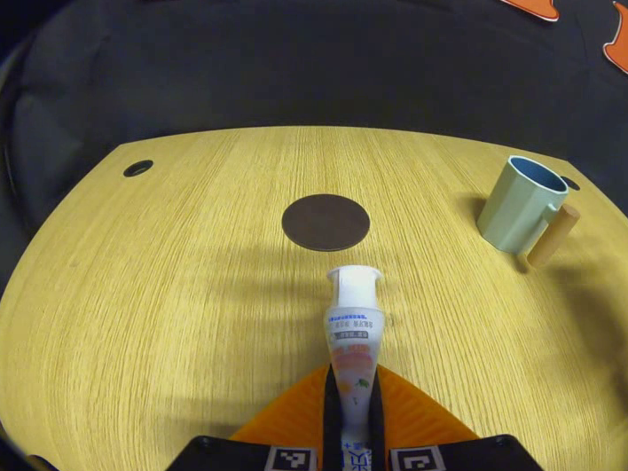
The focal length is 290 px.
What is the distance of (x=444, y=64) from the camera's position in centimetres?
39.1

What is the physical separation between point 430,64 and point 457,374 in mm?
538

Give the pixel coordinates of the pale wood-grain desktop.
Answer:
(159, 302)

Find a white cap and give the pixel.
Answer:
(357, 290)

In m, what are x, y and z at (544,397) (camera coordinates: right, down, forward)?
(0.181, 0.149, 0.135)

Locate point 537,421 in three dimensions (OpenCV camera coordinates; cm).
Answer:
(16.8, 16.4, 12.0)

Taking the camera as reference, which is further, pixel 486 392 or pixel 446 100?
pixel 446 100

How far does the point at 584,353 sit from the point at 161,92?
831mm

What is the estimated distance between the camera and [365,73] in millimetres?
435

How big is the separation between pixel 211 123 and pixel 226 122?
0.035 meters

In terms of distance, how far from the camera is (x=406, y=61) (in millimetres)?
403

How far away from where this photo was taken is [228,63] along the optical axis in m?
0.433

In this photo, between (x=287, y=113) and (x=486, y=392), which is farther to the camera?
(x=287, y=113)

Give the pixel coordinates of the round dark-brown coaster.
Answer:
(325, 222)

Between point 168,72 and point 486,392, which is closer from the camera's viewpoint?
point 486,392

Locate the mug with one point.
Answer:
[522,204]

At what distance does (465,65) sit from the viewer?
0.384 metres

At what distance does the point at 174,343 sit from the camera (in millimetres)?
186

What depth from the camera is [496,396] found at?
0.478ft

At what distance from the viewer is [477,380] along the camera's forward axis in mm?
161

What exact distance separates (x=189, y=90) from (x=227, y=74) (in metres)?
0.094
